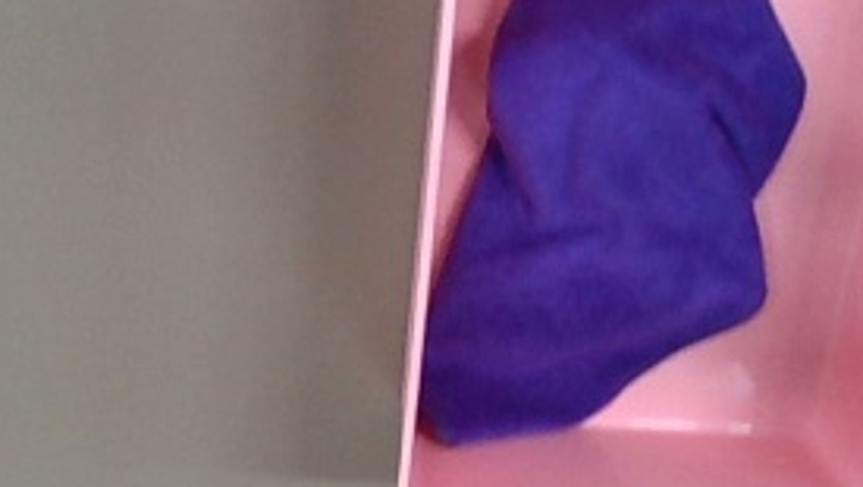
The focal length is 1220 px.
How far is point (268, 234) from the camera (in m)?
0.62
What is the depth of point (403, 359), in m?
0.64
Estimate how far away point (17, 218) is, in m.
0.61
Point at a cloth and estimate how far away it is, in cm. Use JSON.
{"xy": [648, 95], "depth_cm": 55.7}
